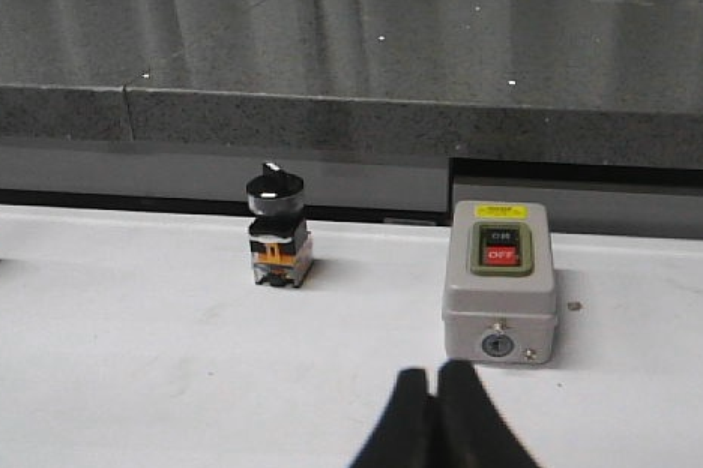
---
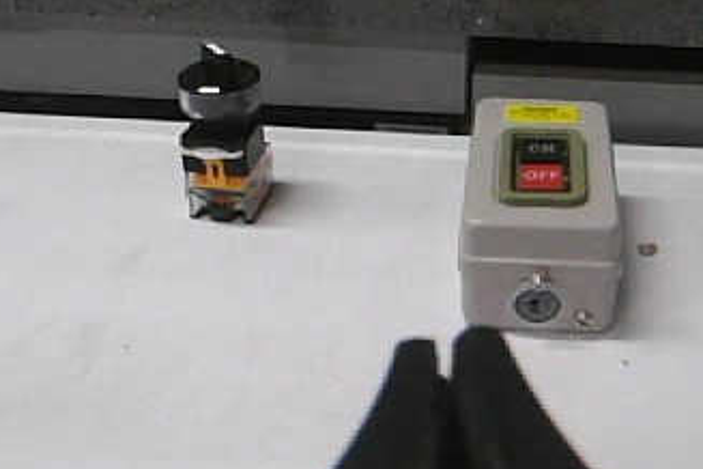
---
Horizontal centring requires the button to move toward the left.
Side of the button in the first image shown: right.
